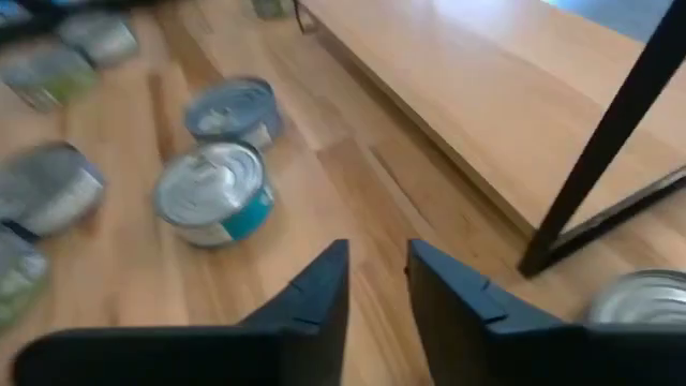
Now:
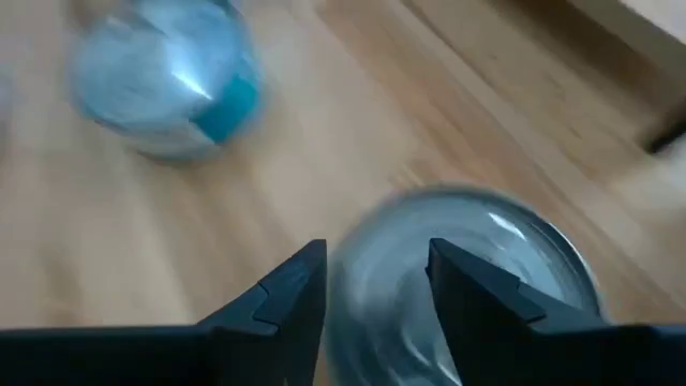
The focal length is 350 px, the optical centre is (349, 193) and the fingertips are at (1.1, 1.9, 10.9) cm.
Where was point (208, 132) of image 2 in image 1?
[230, 232]
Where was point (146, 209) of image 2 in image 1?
[180, 278]
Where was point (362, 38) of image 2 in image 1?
[342, 173]
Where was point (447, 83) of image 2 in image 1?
[393, 211]
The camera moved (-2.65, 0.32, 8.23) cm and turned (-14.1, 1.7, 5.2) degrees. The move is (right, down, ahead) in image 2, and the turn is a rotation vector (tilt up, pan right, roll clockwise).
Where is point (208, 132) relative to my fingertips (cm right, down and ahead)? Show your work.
Match in image 1: (230, 232)
Lens distortion: small
Without the rotation = (230, 232) rotated by (14.1, -1.7, -5.2) degrees = (219, 157)
Shift in y = 157 - 132 = 25 px
Pixels from centre = 157 - 193 = -36 px
Depth = (focal length * move down - pixels from centre * move ahead) / shift = (350 * 0.32 - (-36) * 8.23) / 25 = (112 - (-296.28)) / 25 = 408.28 / 25 = 16.3 cm
Right of the camera = (x - centre x) * depth / focal length = (208 - 349) * 16.3 / 350 = -6.6 cm
Down from the camera = (y - centre y) * depth / focal length = (132 - 193) * 16.3 / 350 = -2.8 cm
Offset = (right, down, depth) - fingertips = (-6.6, -2.8, 16.3) - (1.1, 1.9, 10.9) = (-7.7, -4.7, 5.4) cm
Between the fingers? no
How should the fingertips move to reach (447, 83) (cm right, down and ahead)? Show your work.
Match in image 1: (393, 211)
Lens distortion: small
Without the rotation = (393, 211) rotated by (14.1, -1.7, -5.2) degrees = (381, 120)
Shift in x = 381 - 447 = -66 px
Pixels from centre = 381 - 349 = 32 px
Depth = (focal length * move right - pixels from centre * move ahead) / shift = (350 * (-2.65) - 32 * 8.23) / (-66) = (-927.5 - 263.36) / (-66) = -1190.86 / (-66) = 18.0 cm
Right of the camera = (x - centre x) * depth / focal length = (447 - 349) * 18.0 / 350 = 5.0 cm
Down from the camera = (y - centre y) * depth / focal length = (83 - 193) * 18.0 / 350 = -5.7 cm
Offset = (right, down, depth) - fingertips = (5.0, -5.7, 18.0) - (1.1, 1.9, 10.9) = (3.9, -7.6, 7.1) cm
Between the fingers? no
